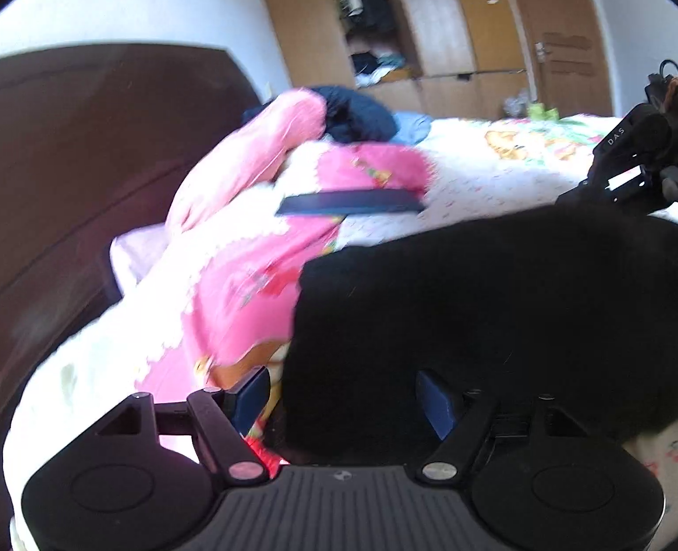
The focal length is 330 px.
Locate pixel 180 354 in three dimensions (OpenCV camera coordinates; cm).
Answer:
(-12.4, 6.0, 23.0)

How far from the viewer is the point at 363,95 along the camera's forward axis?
0.747m

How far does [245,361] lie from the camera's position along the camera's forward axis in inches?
8.99

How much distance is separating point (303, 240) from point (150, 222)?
1.200 feet

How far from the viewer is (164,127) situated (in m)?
0.648

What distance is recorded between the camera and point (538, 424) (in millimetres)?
68

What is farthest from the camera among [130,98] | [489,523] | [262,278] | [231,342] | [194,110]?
[194,110]

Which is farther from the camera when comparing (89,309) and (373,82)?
(373,82)

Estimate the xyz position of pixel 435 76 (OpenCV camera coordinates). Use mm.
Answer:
(626, -1325, 1813)

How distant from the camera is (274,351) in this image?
22.8cm

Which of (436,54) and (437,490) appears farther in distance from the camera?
(436,54)

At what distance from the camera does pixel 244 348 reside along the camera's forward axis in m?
0.241

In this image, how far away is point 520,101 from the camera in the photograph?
1677 millimetres

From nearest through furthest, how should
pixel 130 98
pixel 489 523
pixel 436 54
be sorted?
pixel 489 523
pixel 130 98
pixel 436 54

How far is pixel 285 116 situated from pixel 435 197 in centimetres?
33.3

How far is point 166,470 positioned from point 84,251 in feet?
1.722

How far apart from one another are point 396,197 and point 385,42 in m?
2.200

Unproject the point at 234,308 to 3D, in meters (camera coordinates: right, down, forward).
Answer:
(-0.098, 0.030, 0.295)

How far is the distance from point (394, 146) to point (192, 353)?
613 mm

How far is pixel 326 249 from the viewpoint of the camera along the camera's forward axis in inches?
15.14

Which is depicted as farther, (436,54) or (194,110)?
(436,54)

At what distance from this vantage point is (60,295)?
1.161 ft

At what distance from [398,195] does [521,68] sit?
2.060 m
